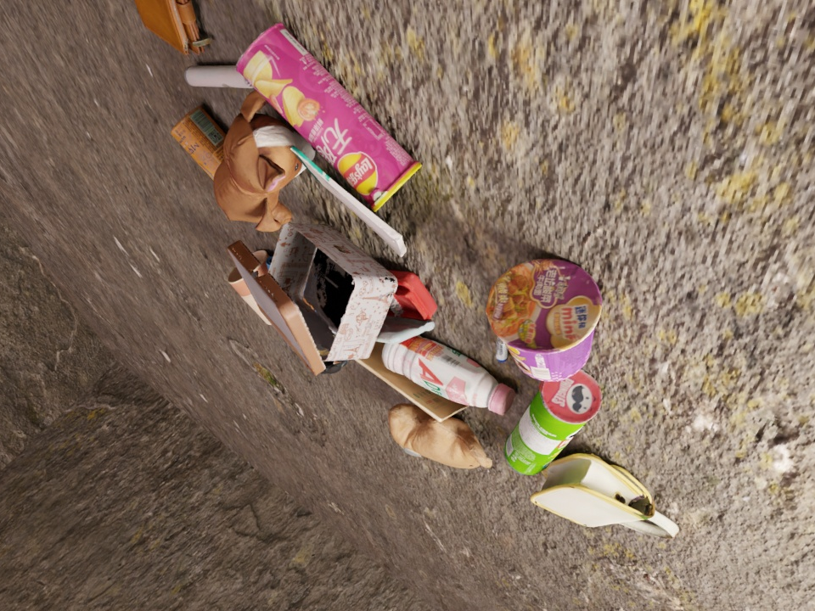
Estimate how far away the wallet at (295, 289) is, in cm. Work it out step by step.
Edges: (306, 251), (306, 315)
True span across the line of sight ~ 10.4 cm
Apparent span = 315 - 251 = 64 px
Focal length ~ 780 px
Depth = focal length * true span / apparent span = 780 * 10.4 / 64 = 126.8 cm
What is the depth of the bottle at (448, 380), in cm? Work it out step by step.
Edges: (386, 343), (510, 405)
True span across the line of sight ~ 19.9 cm
Apparent span = sqrt((510 - 386)**2 + (405 - 343)**2) = 139 px
Depth = focal length * true span / apparent span = 780 * 19.9 / 139 = 111.7 cm
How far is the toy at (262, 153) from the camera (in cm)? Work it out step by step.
Edges: (265, 97), (231, 220)
True span across the line of sight ~ 15.7 cm
Apparent span = sqrt((265 - 231)**2 + (220 - 97)**2) = 128 px
Depth = focal length * true span / apparent span = 780 * 15.7 / 128 = 95.7 cm
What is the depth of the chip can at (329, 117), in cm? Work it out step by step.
Edges: (253, 41), (398, 189)
True span across the line of sight ~ 22.0 cm
Apparent span = sqrt((398 - 253)**2 + (189 - 41)**2) = 207 px
Depth = focal length * true span / apparent span = 780 * 22.0 / 207 = 82.9 cm
